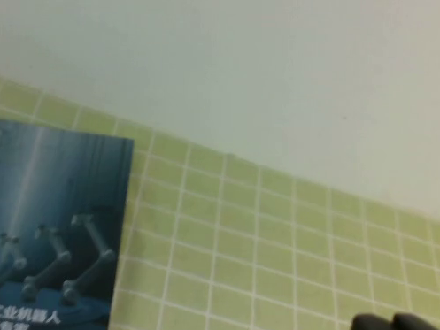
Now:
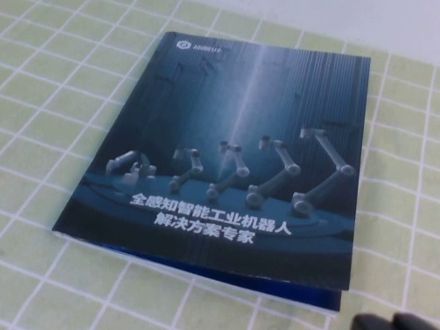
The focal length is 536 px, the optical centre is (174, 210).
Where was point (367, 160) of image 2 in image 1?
[129, 239]
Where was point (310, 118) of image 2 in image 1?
[81, 203]
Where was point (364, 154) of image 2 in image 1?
[128, 234]
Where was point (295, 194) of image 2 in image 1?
[65, 282]
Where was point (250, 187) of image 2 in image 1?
[27, 278]
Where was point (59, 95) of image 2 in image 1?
out of view
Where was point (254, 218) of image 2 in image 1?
[29, 310]
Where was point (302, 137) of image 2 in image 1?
[73, 224]
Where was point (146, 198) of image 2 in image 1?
out of view
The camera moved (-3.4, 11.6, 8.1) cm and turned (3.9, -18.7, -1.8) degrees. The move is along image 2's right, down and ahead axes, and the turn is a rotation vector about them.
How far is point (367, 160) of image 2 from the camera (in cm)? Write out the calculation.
Match in image 1: (129, 239)
Lens distortion: small
With the camera's turn undone = (129, 239) rotated by (-3.9, 18.7, 1.8) degrees = (305, 279)
Shift in y = 279 - 160 = 119 px
Pixels from centre = 279 - 210 = 69 px
Depth = (focal length * move down - pixels from centre * move ahead) / shift = (536 * 11.6 - 69 * 8.1) / 119 = (6217.6 - 558.9) / 119 = 5658.7 / 119 = 47.6 cm
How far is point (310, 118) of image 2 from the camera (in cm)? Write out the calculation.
Match in image 1: (81, 203)
Lens distortion: small
With the camera's turn undone = (81, 203) rotated by (-3.9, 18.7, 1.8) degrees = (257, 240)
Shift in y = 240 - 118 = 122 px
Pixels from centre = 240 - 210 = 30 px
Depth = (focal length * move down - pixels from centre * move ahead) / shift = (536 * 11.6 - 30 * 8.1) / 122 = (6217.6 - 243) / 122 = 5974.6 / 122 = 49.0 cm
